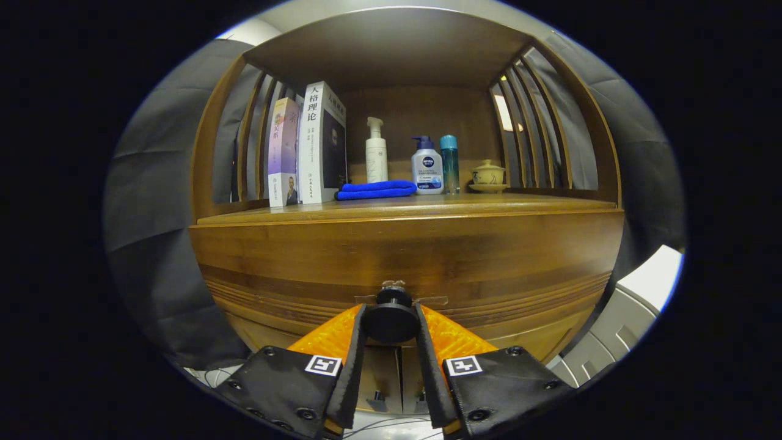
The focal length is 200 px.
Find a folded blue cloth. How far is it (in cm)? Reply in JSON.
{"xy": [376, 189], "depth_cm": 33.7}
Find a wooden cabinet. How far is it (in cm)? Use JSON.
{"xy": [244, 256], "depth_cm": 15.8}
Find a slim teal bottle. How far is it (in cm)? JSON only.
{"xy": [449, 162], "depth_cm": 38.5}
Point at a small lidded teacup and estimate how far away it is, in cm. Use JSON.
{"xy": [488, 175], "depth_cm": 38.4}
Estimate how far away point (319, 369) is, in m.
0.06
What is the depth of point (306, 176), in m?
0.29
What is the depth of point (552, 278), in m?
0.14
